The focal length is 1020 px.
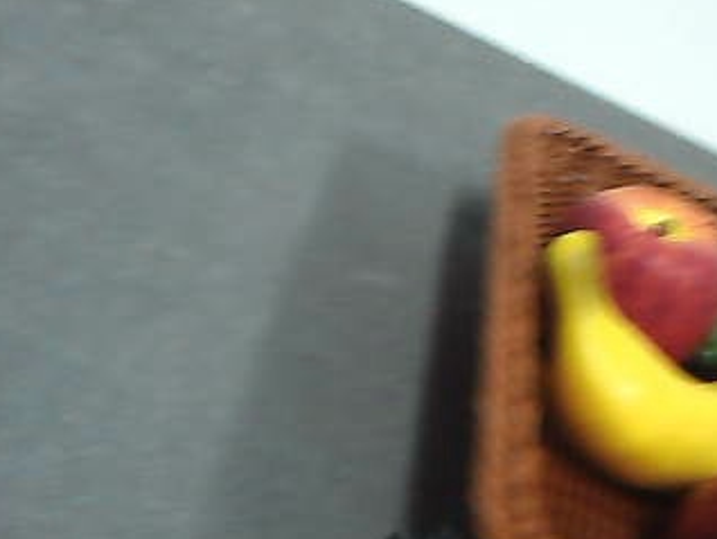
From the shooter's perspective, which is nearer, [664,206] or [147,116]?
[664,206]

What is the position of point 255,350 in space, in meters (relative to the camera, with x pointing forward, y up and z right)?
(0.339, -0.027, -0.034)

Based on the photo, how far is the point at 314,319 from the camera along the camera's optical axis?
0.37m

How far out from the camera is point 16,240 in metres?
0.34

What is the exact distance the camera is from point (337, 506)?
0.30 meters

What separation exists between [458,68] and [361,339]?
319mm

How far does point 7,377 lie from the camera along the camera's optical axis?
0.29 metres

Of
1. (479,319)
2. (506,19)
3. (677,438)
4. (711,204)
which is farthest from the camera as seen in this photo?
(506,19)

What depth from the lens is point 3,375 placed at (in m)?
0.29

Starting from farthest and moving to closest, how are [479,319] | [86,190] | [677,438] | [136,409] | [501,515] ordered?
[479,319], [86,190], [677,438], [136,409], [501,515]

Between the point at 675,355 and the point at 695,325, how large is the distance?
0.01m

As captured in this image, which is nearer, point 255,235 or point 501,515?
point 501,515

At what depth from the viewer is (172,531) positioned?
267 mm

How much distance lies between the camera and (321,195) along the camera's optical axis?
1.444 ft

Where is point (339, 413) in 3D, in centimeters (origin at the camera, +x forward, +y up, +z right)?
(33.0, -4.7, -0.6)

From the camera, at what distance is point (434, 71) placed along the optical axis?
62.1 cm

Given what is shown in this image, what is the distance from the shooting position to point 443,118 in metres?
0.57

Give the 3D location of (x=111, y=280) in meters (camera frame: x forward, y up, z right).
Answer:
(0.338, -0.004, -0.080)

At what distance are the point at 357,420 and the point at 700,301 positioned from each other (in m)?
0.13

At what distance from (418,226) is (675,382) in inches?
6.21

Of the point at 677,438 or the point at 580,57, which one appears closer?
the point at 677,438

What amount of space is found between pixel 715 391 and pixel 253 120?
9.40 inches

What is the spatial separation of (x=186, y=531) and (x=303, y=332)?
0.340 feet
